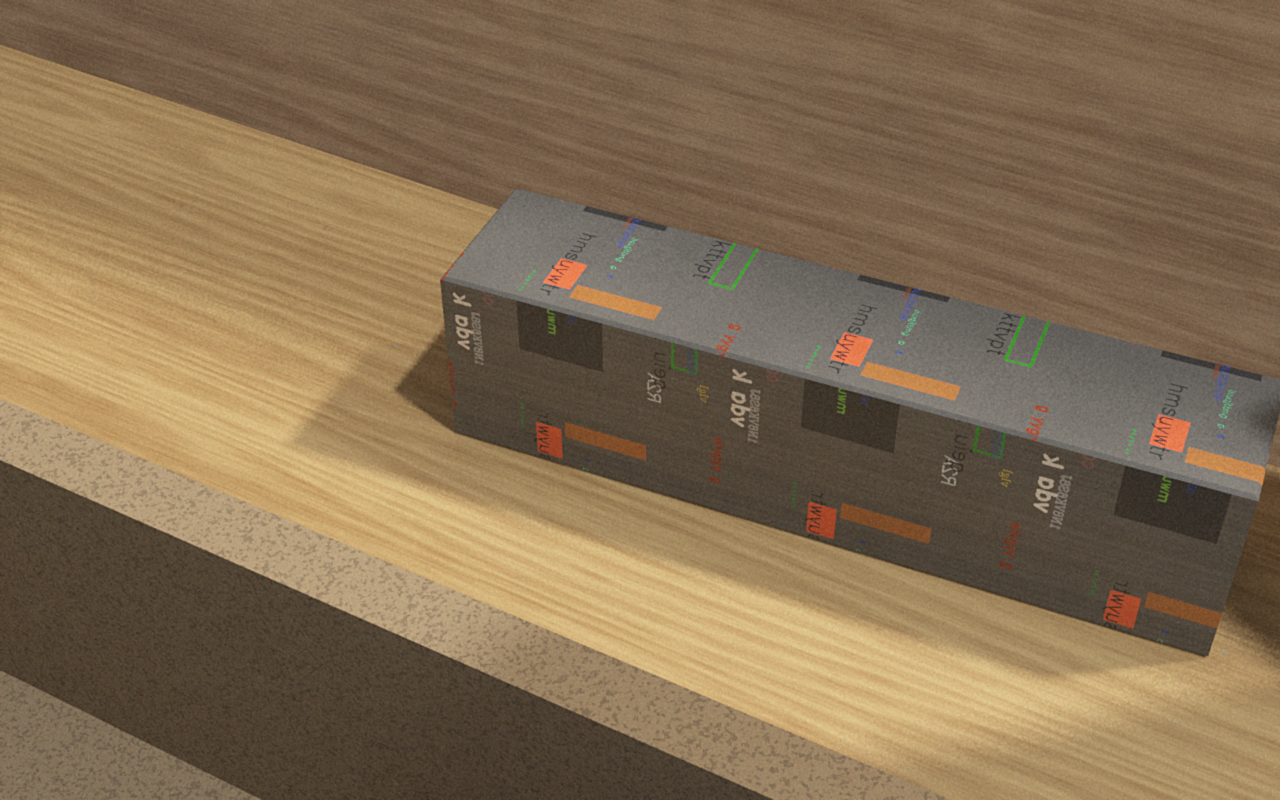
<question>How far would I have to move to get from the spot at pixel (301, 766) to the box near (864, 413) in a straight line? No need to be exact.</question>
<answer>They're about 135 mm apart.</answer>
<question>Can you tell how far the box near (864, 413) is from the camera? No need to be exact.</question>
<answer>About 374 mm.</answer>
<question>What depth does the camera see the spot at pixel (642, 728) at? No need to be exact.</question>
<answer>Close to 273 mm.</answer>
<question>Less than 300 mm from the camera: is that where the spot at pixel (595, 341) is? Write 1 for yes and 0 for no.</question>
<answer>0</answer>
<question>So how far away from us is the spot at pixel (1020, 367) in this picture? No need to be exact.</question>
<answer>The spot at pixel (1020, 367) sits about 376 mm away.</answer>
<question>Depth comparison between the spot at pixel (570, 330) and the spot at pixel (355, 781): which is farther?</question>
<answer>The spot at pixel (570, 330) is deeper.</answer>
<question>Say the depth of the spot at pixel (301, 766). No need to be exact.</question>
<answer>About 332 mm from the camera.</answer>
